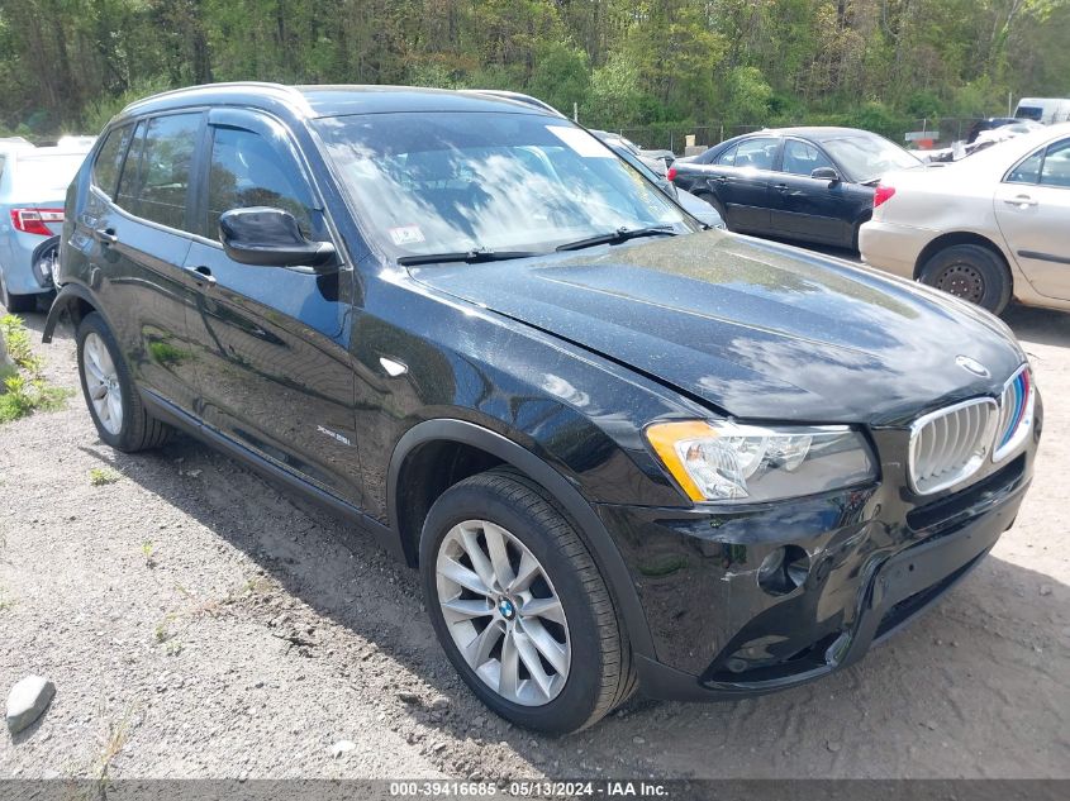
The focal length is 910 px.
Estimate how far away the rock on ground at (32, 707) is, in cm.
300.8
